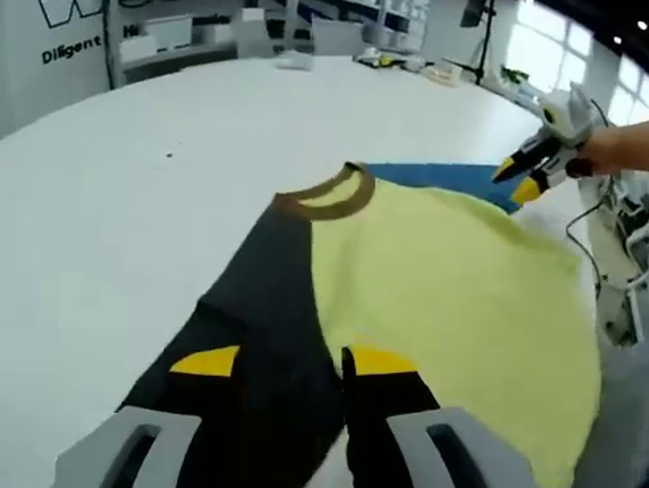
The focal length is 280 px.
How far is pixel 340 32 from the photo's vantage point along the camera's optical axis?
3.911 ft

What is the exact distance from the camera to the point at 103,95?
1.766 ft

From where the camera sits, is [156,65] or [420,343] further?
[156,65]

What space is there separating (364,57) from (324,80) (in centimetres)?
50.8

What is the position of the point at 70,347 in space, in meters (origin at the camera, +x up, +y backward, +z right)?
(-0.087, -0.138, -0.191)

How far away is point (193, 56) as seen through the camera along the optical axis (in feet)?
5.959

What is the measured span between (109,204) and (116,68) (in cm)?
179.8

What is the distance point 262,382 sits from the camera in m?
0.161

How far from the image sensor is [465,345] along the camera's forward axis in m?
0.197

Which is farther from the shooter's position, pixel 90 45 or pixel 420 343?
pixel 90 45

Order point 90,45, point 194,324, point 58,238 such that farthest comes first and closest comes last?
point 90,45, point 58,238, point 194,324

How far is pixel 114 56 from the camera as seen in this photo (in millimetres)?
1147

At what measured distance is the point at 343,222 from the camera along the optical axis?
0.276m

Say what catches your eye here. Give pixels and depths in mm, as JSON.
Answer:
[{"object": "dark grey sleeve", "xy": [265, 328], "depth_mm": 188}, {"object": "blue sleeve", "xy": [436, 176], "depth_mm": 386}, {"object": "white round table", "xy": [106, 196], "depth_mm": 259}, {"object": "brown collar", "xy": [331, 193], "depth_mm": 307}]

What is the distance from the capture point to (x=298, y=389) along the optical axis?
0.533 ft

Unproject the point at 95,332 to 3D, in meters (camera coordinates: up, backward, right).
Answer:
(-0.074, -0.155, -0.172)

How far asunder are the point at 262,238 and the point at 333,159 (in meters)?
0.186

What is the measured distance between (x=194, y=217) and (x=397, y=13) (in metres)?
4.282
